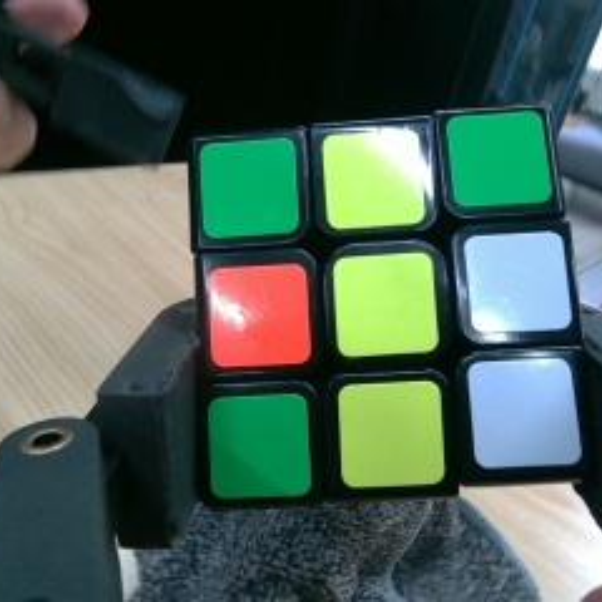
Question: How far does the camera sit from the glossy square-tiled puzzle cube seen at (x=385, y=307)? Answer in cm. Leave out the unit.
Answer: 8.3

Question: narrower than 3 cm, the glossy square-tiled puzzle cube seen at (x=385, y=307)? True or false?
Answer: False.

